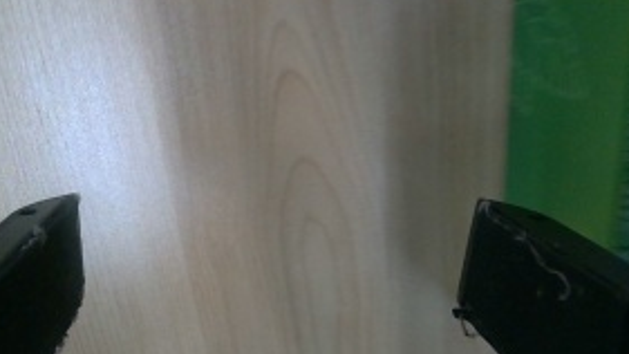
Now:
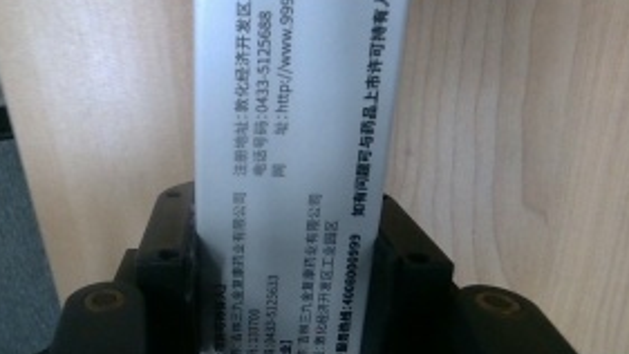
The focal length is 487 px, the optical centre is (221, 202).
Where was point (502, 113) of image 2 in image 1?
hidden
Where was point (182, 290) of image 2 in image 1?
on the gripper
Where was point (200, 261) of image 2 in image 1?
on the gripper
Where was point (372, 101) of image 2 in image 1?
moved
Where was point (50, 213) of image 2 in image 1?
hidden
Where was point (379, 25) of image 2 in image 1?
moved
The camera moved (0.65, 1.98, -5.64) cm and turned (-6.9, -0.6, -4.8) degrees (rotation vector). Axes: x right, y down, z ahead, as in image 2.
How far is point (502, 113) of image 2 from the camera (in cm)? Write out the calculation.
In image 1: hidden, so can't triangulate
Estimated depth ≈ 22.1 cm
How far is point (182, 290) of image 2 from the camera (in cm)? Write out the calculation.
In image 1: it moves with the camera, so can't triangulate
Estimated depth ≈ 7.5 cm
